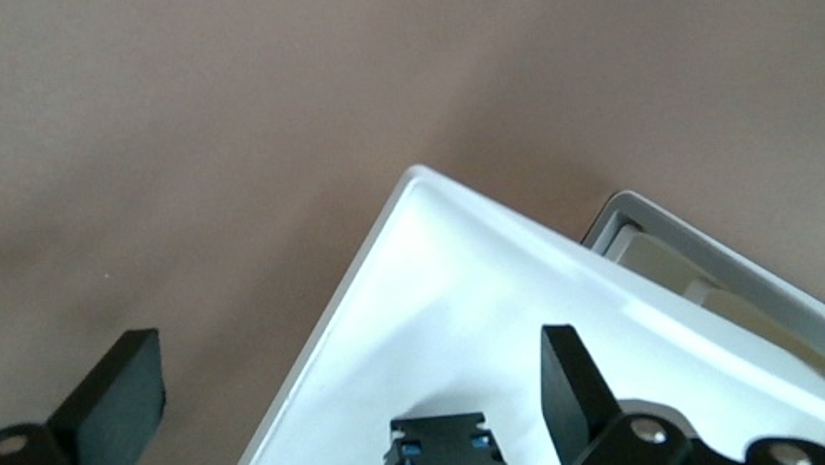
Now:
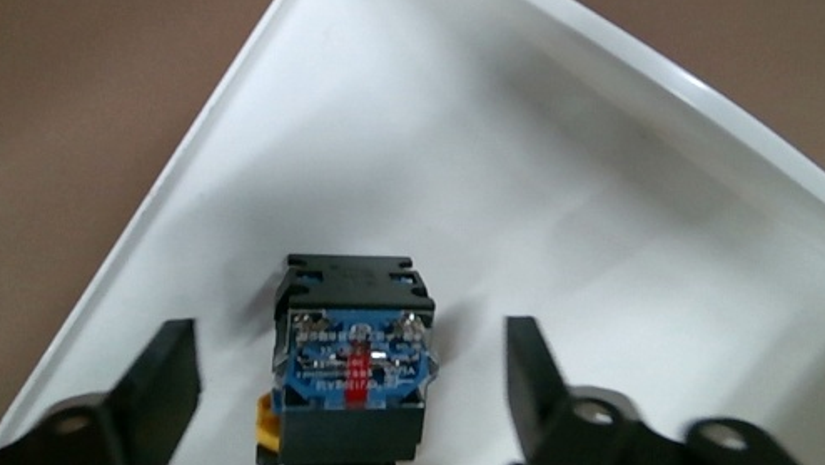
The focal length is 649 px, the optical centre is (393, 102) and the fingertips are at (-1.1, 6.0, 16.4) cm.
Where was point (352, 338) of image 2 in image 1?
out of view
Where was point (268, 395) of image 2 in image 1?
out of view
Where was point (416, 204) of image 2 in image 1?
[484, 372]
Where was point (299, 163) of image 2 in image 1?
[392, 358]
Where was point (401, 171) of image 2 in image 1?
[470, 347]
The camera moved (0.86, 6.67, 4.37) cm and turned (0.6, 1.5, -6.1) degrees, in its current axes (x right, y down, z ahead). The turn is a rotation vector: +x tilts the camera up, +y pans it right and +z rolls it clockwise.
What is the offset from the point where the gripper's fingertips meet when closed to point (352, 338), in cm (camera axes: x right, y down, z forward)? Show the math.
In image 1: out of view, so can't triangulate
Depth ~ 14.2 cm
Right of the camera = (x - centre x) * depth / focal length = (352 - 393) * 14.2 / 649 = -0.9 cm
Down from the camera = (y - centre y) * depth / focal length = (338 - 102) * 14.2 / 649 = 5.2 cm
Offset = (right, down, depth) - fingertips = (-0.9, 5.2, 14.2) - (-1.1, 6.0, 16.4) = (0.2, -0.8, -2.2) cm
Between the fingers? maybe
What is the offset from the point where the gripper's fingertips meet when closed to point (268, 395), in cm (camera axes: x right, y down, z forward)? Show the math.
In image 1: out of view, so can't triangulate
Depth ~ 16.2 cm
Right of the camera = (x - centre x) * depth / focal length = (268 - 393) * 16.2 / 649 = -3.1 cm
Down from the camera = (y - centre y) * depth / focal length = (395 - 102) * 16.2 / 649 = 7.3 cm
Offset = (right, down, depth) - fingertips = (-3.1, 7.3, 16.2) - (-1.1, 6.0, 16.4) = (-2.0, 1.3, -0.2) cm
Between the fingers? maybe
